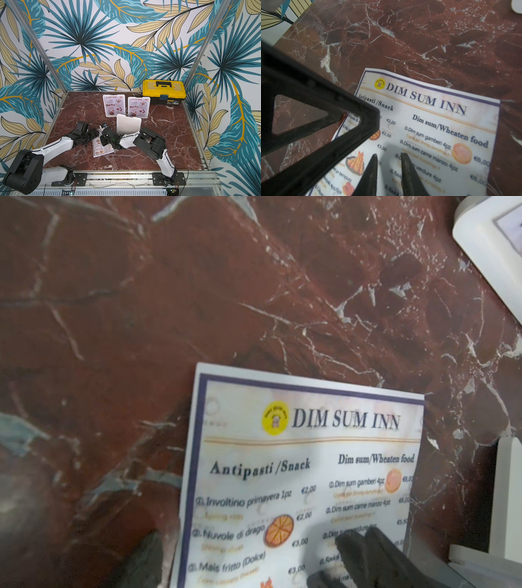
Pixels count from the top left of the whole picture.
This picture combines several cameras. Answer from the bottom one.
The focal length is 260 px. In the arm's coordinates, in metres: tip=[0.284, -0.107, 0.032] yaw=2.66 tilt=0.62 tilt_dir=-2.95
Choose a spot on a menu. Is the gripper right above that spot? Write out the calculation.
Menu: pixel (294, 464)
Where the gripper would land: (242, 514)
Gap right in the picture ≈ 0.026 m
Gap up in the picture ≈ 0.016 m
Picture right, in the arm's axes = (cos(yaw), sin(yaw)) = (cos(2.66), sin(2.66)) = (-0.886, 0.463)
Picture up, in the arm's axes = (-sin(yaw), cos(yaw)) = (-0.463, -0.886)
Move = gap right × picture right + gap up × picture up = 0.026 × (-0.886, 0.463) + 0.016 × (-0.463, -0.886) = (-0.030, -0.002) m
Goal = tip + move = (0.284, -0.107) + (-0.030, -0.002) = (0.254, -0.109) m
Distance to move = √((-0.030)² + (-0.002)²) = 0.030 m
Lined up (within 0.02 m)? 0.030 ≥ 0.02, so no
